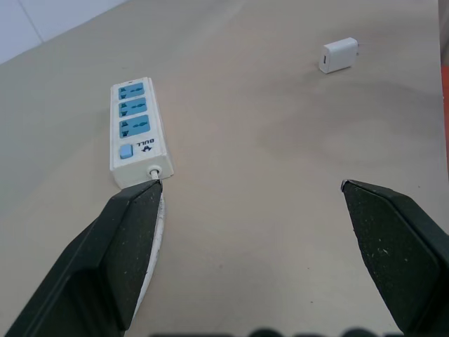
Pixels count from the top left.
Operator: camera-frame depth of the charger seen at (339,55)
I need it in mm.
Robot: roughly 362 millimetres
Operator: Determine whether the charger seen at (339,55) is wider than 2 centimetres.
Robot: yes
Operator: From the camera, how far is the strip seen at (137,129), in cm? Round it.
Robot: roughly 27 centimetres
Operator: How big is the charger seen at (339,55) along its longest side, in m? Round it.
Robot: roughly 0.05 metres
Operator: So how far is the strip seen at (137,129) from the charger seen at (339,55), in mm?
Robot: roughly 278 millimetres
